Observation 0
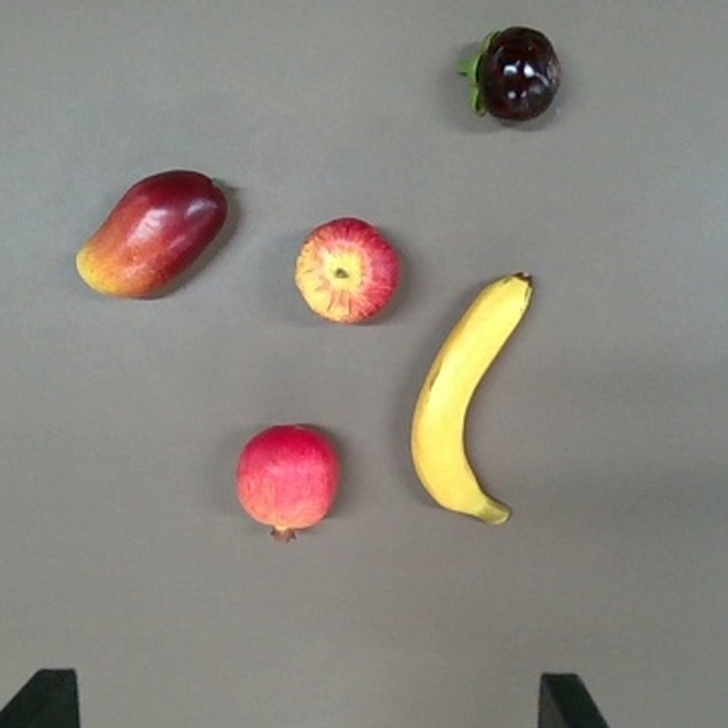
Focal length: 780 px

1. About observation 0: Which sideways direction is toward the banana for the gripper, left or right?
right
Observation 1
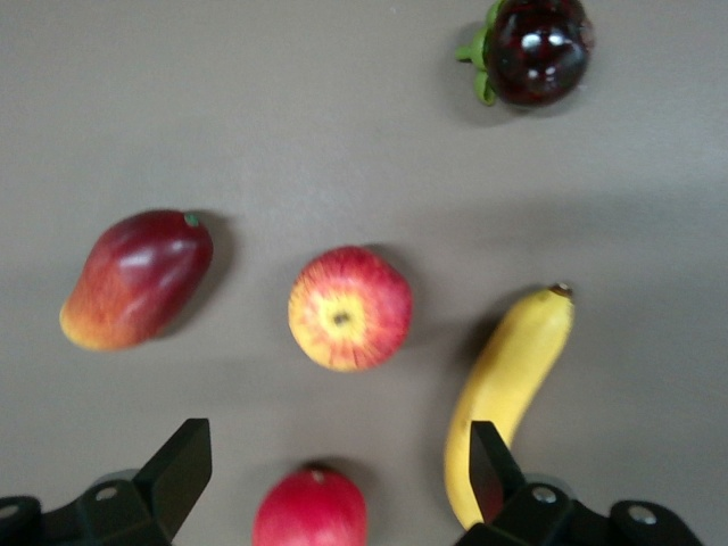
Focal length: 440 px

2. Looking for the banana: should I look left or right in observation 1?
right
